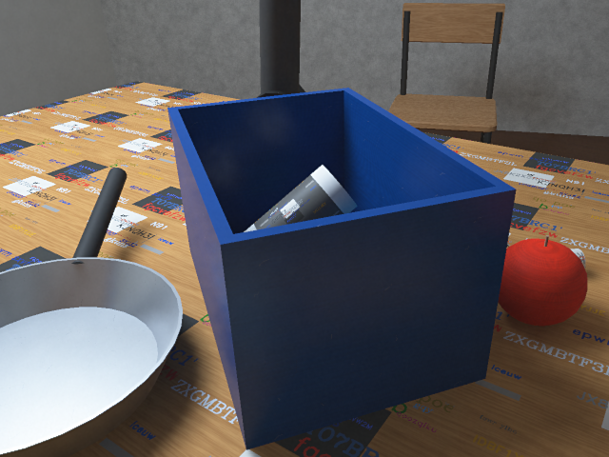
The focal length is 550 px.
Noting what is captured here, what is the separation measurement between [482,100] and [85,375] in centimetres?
224.9

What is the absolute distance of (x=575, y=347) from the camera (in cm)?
47.2

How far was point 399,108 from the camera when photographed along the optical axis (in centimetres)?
231.0

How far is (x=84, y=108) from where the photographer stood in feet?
3.95

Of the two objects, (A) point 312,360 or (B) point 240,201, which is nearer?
(A) point 312,360

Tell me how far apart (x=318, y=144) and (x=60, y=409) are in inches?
14.52

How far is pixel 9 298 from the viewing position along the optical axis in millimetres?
531

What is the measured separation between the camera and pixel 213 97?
1.25 meters

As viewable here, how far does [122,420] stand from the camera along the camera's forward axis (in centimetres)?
41.6

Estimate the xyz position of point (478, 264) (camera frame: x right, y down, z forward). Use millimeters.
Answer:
(123, 25, 382)

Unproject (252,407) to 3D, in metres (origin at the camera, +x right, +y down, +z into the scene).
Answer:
(-0.035, 0.122, 0.376)

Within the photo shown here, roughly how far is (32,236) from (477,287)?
0.55m

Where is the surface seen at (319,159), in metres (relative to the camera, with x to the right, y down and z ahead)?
(0.017, -0.080, 0.634)

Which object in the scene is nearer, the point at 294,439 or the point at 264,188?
the point at 294,439

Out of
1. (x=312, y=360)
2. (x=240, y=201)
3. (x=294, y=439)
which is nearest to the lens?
(x=312, y=360)

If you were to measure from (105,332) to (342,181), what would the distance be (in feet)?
1.02

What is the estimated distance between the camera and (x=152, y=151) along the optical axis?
946mm

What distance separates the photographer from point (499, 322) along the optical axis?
0.51 m

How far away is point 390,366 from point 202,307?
0.722 feet

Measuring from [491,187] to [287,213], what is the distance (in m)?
0.20

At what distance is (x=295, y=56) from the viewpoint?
2.224 feet

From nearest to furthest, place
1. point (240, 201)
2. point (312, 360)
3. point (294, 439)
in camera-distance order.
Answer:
point (312, 360) → point (294, 439) → point (240, 201)
